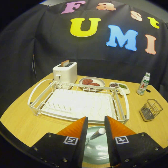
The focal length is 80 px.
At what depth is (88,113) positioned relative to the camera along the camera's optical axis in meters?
0.343

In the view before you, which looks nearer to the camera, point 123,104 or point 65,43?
point 123,104

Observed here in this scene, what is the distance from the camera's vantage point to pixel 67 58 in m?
0.776

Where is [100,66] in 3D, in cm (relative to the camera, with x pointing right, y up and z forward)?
(16.3, 20.8, 78.5)

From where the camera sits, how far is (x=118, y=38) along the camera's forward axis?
24.46 inches

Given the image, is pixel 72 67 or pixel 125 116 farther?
pixel 72 67

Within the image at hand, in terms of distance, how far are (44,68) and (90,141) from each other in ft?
3.027

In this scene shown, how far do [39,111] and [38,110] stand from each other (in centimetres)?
1.1

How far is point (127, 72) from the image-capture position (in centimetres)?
77.8

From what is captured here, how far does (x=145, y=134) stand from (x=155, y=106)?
523 millimetres

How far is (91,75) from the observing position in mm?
837

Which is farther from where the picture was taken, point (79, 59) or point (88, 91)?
point (79, 59)

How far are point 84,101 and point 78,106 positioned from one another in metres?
0.052

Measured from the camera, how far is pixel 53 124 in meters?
0.278

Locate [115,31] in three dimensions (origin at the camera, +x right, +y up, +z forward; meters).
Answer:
(0.280, 0.621, 0.585)

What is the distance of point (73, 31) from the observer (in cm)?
63.6

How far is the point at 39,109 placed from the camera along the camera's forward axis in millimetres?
285
